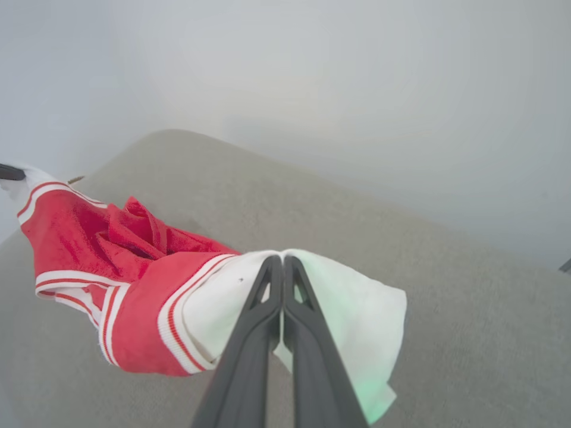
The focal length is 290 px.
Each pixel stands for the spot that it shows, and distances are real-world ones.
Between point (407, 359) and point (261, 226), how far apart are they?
0.788ft

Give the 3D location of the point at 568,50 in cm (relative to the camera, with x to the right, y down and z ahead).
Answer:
(33.6, -19.5, 33.3)

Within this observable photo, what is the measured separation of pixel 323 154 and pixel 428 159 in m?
0.233

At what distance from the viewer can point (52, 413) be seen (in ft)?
0.994

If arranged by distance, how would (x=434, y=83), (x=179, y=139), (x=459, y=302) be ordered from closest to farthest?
(x=459, y=302) → (x=434, y=83) → (x=179, y=139)

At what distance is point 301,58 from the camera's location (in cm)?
55.8

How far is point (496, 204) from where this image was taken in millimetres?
543

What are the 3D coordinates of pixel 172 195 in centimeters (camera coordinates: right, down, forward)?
(-19.0, -3.1, 48.4)

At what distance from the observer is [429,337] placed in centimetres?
30.6

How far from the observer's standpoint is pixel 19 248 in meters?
0.443

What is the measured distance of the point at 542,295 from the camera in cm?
33.7

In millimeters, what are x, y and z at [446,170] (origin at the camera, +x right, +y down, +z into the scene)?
(302, -82, 552)

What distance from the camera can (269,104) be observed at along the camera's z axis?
68.9 cm

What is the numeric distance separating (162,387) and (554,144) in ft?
1.999

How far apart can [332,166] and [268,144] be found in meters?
0.192

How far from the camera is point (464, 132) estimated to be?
485 millimetres

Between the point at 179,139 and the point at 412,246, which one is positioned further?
the point at 179,139

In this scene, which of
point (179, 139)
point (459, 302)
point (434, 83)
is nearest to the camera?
point (459, 302)

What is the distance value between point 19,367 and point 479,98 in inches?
28.61

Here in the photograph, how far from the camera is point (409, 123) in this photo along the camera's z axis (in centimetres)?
53.1

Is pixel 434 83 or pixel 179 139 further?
pixel 179 139

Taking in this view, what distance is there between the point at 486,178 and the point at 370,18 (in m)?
0.338
